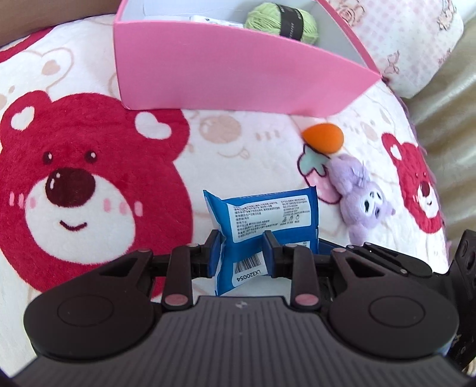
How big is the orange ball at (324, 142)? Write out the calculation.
True size ≈ 3.9 cm
Edge pixels: (318, 123), (329, 154)
Size in pixels = sqrt((329 - 318)^2 + (154 - 123)^2) = 33 px
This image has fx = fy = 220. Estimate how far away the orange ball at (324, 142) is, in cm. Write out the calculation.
Distance = focal length * true size / size in pixels = 220 * 3.9 / 33 = 26.0 cm
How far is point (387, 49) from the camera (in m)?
0.366
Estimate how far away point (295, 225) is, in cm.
17.3
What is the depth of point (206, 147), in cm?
22.1
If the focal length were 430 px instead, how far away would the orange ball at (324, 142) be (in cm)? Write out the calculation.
Distance = focal length * true size / size in pixels = 430 * 3.9 / 33 = 50.8 cm
